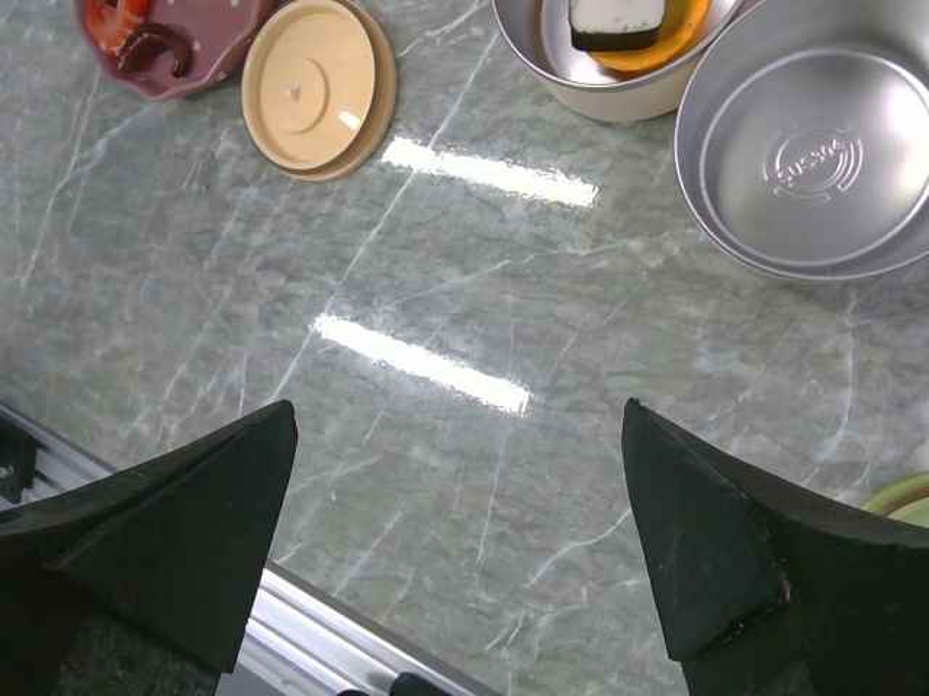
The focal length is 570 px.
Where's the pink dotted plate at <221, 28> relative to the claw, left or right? Should be left.
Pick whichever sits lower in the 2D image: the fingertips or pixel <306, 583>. In the 2D image, pixel <306, 583> appears lower than the fingertips.
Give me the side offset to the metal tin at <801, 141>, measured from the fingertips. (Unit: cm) 15.8 cm to the right.
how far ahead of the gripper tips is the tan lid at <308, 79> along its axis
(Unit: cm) Approximately 28.1 cm.
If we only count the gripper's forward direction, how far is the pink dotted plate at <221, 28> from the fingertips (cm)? Estimated 33.4 cm.
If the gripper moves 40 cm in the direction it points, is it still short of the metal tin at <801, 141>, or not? No
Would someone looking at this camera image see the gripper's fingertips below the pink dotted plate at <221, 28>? Yes.
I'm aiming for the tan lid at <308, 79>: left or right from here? Left.
